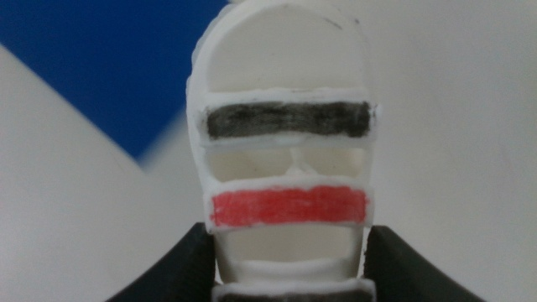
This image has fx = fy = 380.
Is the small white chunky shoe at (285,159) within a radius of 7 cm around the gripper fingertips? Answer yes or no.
yes
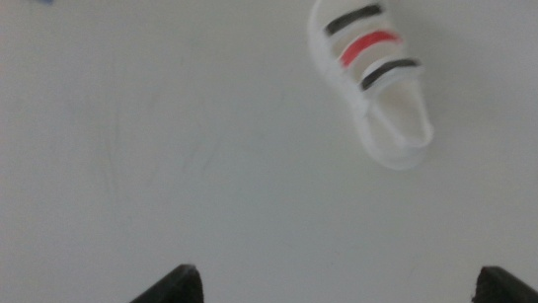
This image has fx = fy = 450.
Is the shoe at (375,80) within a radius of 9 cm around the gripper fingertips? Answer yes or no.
no
